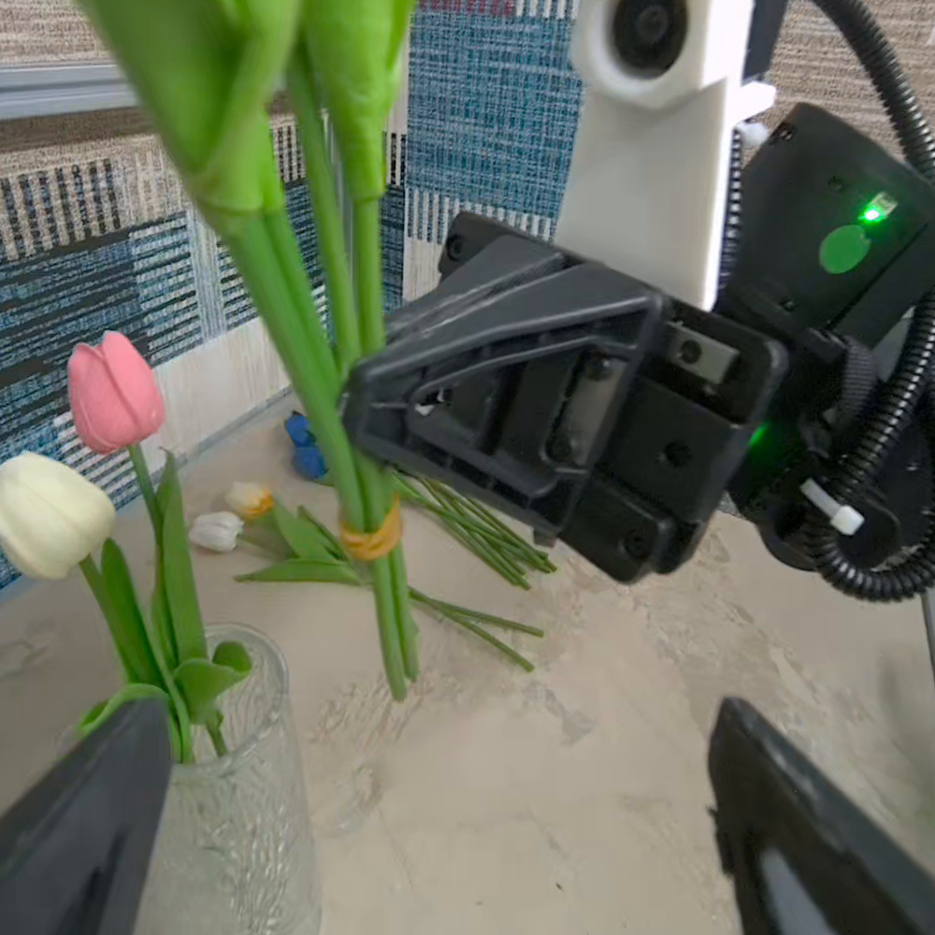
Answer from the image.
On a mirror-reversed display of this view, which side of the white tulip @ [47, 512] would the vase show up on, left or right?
left
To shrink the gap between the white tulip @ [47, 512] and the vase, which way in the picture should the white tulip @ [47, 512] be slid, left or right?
right
